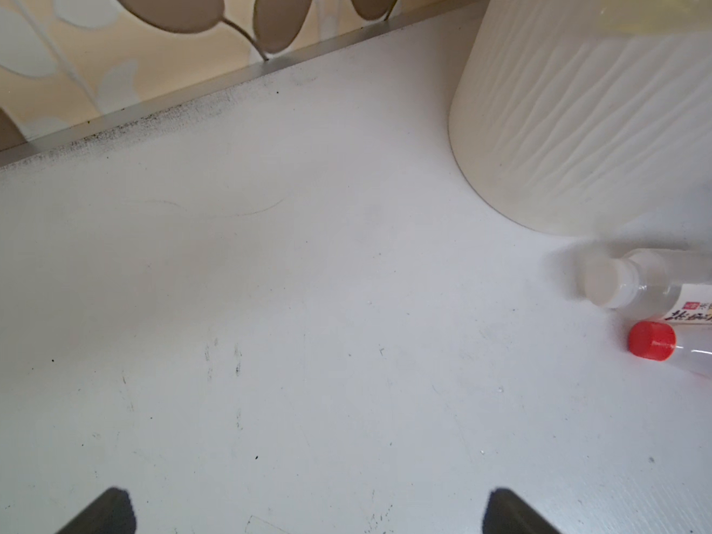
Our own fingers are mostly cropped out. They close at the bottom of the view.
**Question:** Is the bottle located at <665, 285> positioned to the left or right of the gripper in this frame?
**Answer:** Right, that's it.

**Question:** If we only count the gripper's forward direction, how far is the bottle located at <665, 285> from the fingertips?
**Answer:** The bottle located at <665, 285> is 19.8 centimetres ahead.

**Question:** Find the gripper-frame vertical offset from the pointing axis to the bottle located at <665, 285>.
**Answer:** The gripper should go 2.8 centimetres down.

